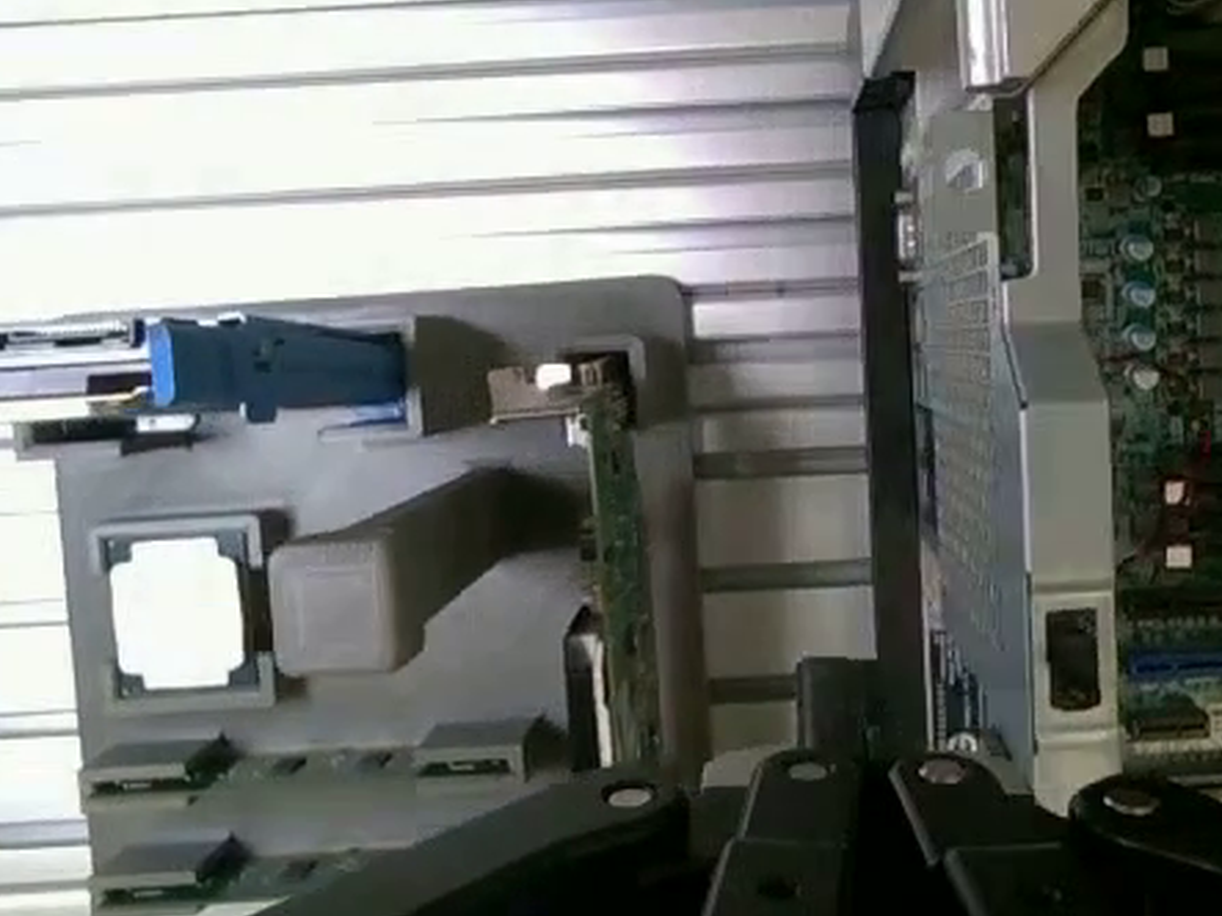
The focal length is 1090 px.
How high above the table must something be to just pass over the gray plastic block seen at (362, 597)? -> Its top is 14.8cm up.
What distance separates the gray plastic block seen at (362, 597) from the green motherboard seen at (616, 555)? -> Best guess: 8.6cm.
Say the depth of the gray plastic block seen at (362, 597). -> Maybe 23.2cm.
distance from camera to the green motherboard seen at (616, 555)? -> It's about 30.6cm away.
